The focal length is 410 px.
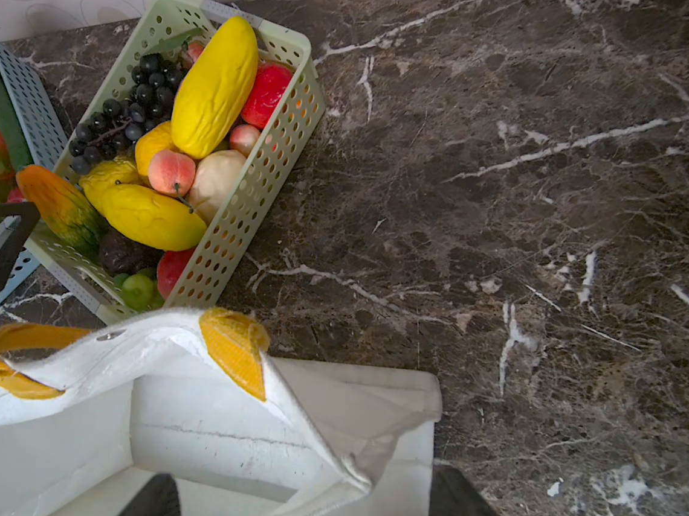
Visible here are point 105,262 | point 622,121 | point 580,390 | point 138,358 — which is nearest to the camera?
point 138,358

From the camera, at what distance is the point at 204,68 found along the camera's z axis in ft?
1.140

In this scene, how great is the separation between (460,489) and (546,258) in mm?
303

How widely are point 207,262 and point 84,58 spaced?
0.415 metres

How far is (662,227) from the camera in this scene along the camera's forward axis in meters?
0.337

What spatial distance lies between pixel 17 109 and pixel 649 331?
2.121 ft

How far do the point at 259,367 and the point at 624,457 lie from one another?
0.290 meters

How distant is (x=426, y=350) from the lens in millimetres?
356

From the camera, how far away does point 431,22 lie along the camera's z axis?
0.425 metres

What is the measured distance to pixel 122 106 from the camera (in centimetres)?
41.1

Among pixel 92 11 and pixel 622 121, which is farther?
pixel 92 11

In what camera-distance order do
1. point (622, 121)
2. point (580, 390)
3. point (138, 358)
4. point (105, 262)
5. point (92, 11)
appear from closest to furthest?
point (138, 358) < point (580, 390) < point (622, 121) < point (105, 262) < point (92, 11)

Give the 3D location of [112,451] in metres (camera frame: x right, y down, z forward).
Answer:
(-0.211, 0.164, 0.346)

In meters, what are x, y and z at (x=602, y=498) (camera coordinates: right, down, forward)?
(0.182, 0.161, 0.307)

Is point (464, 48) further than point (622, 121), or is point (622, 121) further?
point (464, 48)

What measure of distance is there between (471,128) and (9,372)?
1.262ft

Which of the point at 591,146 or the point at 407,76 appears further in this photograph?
the point at 407,76

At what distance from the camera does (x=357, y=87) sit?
1.408 ft

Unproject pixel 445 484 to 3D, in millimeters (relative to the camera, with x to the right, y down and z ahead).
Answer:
(21, 46, 89)

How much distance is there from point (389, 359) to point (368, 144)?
7.74 inches

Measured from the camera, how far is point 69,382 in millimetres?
201

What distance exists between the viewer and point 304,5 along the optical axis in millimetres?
469

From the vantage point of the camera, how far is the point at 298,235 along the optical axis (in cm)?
40.8
